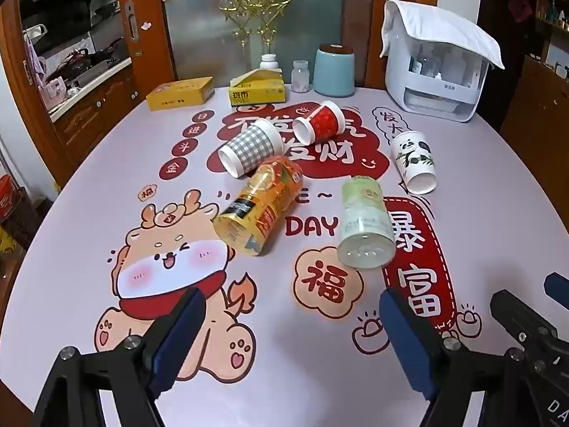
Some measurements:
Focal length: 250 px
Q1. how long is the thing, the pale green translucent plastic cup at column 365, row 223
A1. 11.3 centimetres

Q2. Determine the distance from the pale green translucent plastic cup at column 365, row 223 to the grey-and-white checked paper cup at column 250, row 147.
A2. 20.6 centimetres

